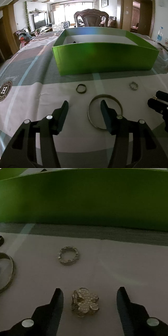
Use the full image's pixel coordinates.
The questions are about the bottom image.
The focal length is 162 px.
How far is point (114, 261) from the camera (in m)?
0.158
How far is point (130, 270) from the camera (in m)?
0.148
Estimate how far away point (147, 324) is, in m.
0.070
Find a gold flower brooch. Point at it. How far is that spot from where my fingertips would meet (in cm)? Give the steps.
Where the fingertips would meet: pixel (92, 296), depth ≈ 12.9 cm
Gold flower brooch: pixel (85, 302), depth ≈ 12.4 cm
Forward = object depth − fingertip depth = 12.4 − 12.9 = -0.5 cm
Right of the fingertips ≈ -0.6 cm
Down from the fingertips ≈ 0.4 cm
Straight-line distance = √(forward² + right² + down²) = √((-0.5)² + (-0.6)² + 0.4²) = 0.9 cm
